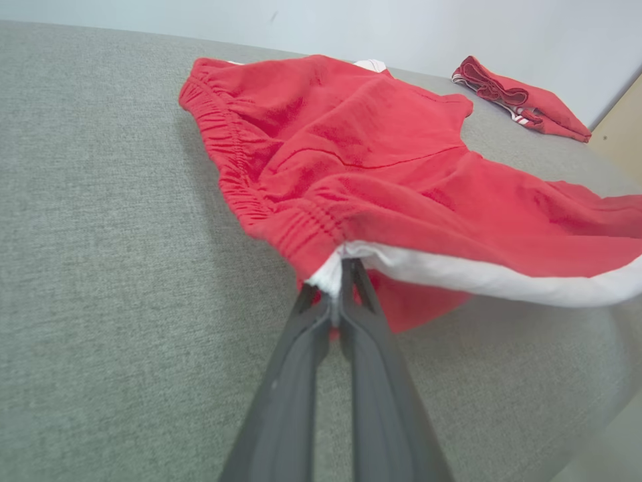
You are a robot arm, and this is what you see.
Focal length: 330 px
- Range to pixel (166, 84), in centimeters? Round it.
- 25 cm
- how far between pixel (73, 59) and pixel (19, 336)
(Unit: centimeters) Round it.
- 23 cm
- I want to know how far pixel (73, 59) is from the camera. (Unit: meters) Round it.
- 0.25 m
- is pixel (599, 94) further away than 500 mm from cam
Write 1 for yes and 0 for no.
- 1
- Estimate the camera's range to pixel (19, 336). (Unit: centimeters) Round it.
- 12 cm
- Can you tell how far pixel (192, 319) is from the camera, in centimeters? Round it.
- 14 cm
